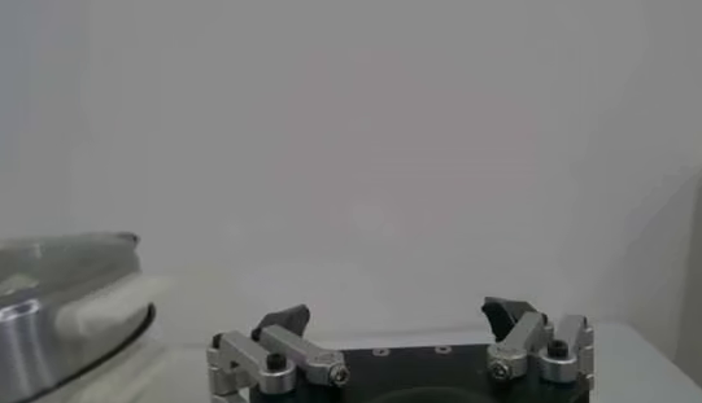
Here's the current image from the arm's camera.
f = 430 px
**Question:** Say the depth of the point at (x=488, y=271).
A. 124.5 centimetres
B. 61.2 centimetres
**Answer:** B. 61.2 centimetres

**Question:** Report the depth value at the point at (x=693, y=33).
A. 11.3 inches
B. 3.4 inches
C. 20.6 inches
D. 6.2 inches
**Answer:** C. 20.6 inches

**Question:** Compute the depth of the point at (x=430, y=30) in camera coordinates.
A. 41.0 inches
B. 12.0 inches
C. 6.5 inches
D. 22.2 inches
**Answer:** D. 22.2 inches

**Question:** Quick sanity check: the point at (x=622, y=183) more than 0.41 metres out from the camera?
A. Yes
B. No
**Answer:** A. Yes

